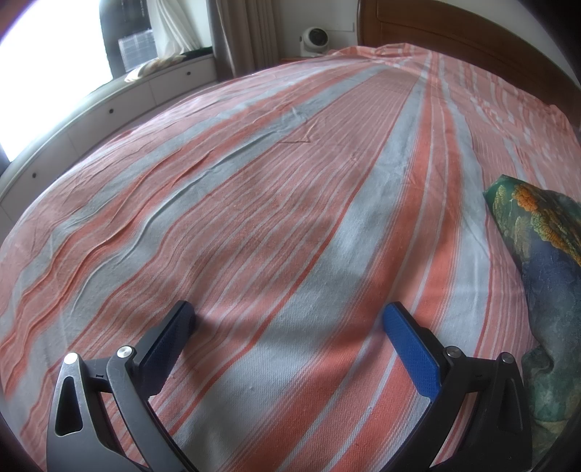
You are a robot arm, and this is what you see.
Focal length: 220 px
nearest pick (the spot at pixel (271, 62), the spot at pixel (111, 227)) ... the spot at pixel (111, 227)
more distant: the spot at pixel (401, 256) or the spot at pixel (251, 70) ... the spot at pixel (251, 70)
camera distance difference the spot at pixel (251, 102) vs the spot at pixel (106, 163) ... 6.8 cm
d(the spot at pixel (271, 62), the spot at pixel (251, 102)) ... 178.1 cm
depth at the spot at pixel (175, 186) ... 14.4 cm
